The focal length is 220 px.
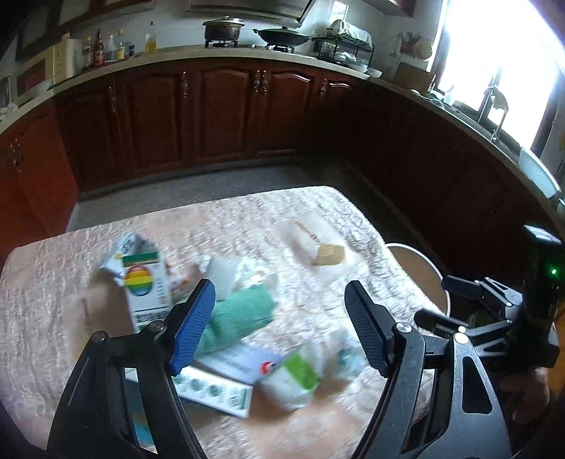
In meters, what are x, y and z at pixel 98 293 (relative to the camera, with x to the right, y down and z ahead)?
(-0.259, 0.088, 0.221)

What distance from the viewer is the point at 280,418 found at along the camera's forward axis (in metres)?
0.17

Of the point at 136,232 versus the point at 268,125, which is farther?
the point at 268,125

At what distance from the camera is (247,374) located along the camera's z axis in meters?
0.19

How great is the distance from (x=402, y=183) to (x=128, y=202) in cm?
173.5

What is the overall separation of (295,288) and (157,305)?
0.591ft

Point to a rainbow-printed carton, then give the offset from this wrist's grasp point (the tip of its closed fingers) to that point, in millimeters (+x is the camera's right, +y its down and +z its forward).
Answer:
[144,286], offset (-145, 24, 66)

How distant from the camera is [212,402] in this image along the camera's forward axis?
5.31 inches

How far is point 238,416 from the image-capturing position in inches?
5.59

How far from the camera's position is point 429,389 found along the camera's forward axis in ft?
0.62

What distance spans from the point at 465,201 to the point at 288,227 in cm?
116.0

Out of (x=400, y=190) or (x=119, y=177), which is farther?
(x=400, y=190)

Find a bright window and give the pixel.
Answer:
[501,53]

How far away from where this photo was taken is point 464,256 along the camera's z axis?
3.071 ft

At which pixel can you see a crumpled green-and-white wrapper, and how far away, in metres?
(300, 374), 0.187 metres

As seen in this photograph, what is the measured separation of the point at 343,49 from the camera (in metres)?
1.32

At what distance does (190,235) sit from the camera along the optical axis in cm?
32.5

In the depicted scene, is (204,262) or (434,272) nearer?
(204,262)

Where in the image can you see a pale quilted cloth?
(53, 282)

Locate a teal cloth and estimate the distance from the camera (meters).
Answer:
(240, 317), 0.199 meters

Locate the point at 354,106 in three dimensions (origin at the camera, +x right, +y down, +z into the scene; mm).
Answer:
(566, -954, 1393)

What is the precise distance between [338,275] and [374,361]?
0.26 meters
